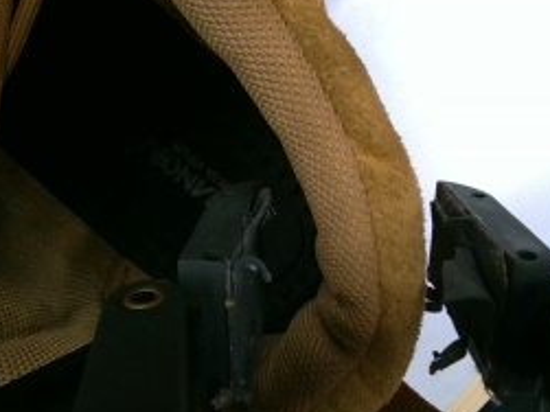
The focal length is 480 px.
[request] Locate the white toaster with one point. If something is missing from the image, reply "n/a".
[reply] n/a
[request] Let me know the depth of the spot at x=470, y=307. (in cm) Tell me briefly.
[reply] Approximately 8.0 cm.
